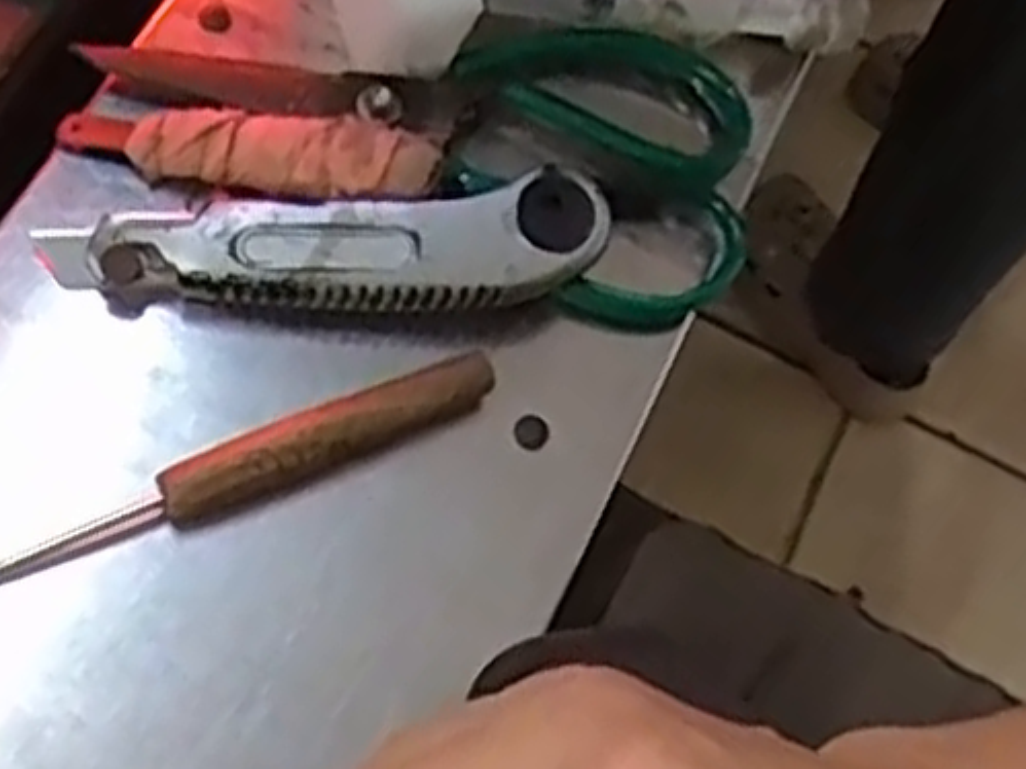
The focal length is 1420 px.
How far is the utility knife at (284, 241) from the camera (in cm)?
41.3
